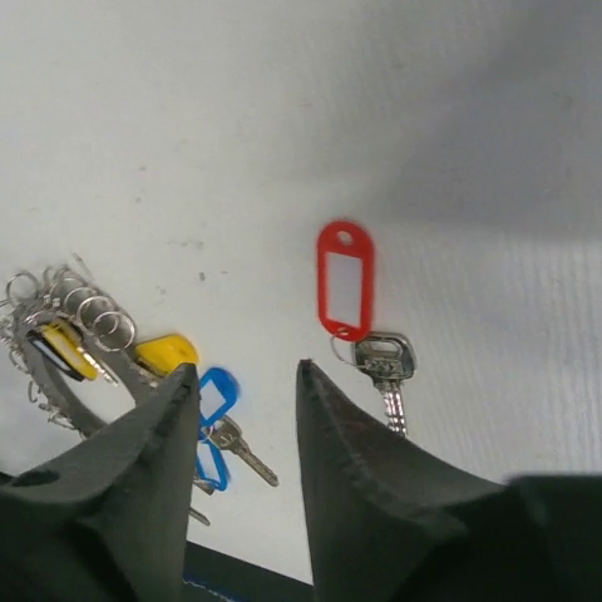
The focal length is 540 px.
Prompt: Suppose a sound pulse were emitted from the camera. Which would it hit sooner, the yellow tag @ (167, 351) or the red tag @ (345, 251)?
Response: the red tag

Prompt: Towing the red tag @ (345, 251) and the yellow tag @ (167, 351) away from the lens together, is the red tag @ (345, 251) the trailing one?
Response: yes

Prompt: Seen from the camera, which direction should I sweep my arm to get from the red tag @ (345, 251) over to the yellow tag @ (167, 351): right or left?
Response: left

